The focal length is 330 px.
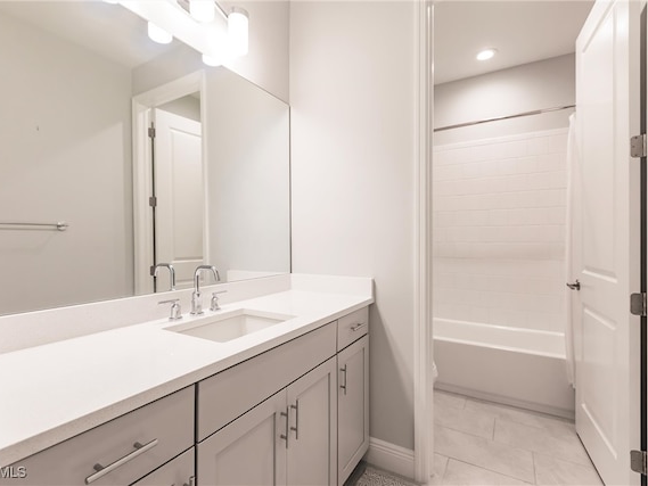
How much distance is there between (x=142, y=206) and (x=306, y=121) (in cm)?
111

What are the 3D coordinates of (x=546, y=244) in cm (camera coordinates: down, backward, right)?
(1, -279, 184)

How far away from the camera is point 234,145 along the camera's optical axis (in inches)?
68.1

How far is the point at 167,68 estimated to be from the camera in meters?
1.31

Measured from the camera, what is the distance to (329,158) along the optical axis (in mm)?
1874

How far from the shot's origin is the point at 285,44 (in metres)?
1.98

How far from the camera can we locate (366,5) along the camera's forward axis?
68.5 inches

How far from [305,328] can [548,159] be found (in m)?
2.70

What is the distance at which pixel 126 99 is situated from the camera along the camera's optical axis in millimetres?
1162

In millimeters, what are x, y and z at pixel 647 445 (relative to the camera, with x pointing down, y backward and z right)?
(777, -1301, 1238)

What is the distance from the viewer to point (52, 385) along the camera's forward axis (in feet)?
2.16

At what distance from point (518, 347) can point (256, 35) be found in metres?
3.00

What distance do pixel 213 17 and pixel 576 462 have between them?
280 cm

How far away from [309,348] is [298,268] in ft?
2.64

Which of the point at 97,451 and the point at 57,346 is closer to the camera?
the point at 97,451

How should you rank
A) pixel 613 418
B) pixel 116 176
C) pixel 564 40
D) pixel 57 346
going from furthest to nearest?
pixel 564 40 > pixel 613 418 > pixel 116 176 > pixel 57 346

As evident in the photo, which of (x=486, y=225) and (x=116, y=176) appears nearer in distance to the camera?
(x=116, y=176)

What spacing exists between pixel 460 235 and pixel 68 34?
3022 millimetres

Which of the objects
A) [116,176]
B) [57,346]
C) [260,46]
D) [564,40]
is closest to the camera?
[57,346]

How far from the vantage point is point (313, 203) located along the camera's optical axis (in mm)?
1925

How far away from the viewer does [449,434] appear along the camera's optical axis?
198 cm

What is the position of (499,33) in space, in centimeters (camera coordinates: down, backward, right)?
(-153, -243, 127)

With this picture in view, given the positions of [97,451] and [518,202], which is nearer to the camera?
[97,451]
